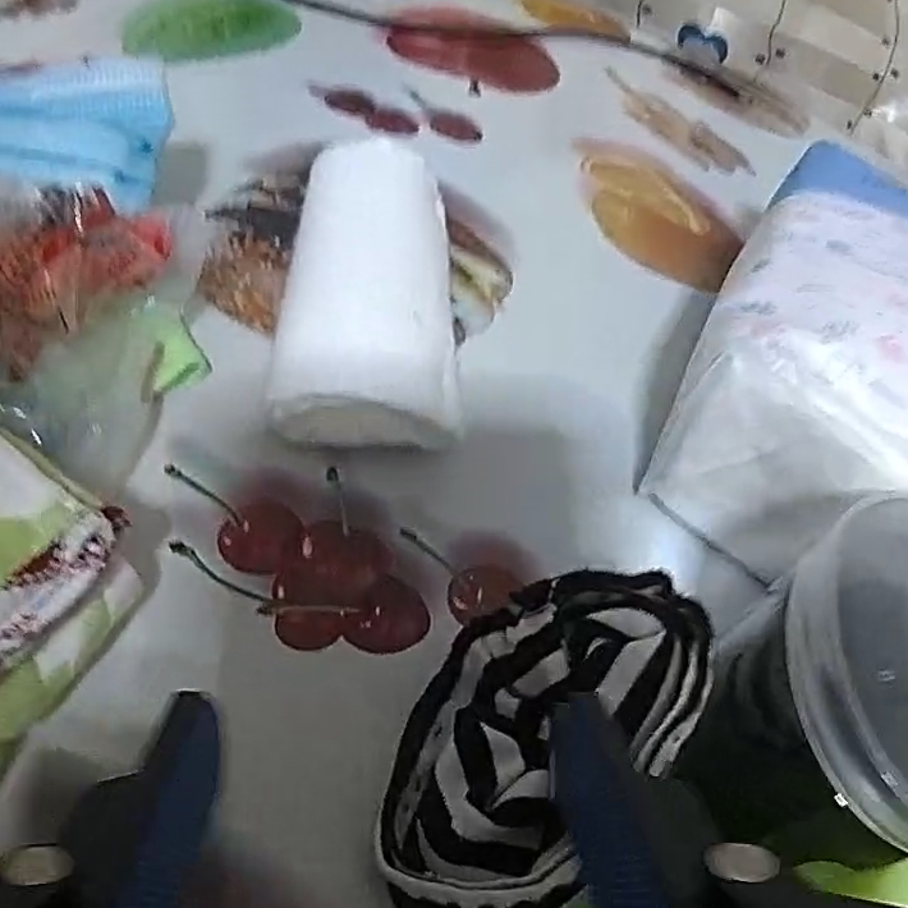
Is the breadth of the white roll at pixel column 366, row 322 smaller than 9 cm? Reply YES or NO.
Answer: YES.
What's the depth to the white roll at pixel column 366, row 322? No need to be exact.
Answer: Roughly 18 cm.
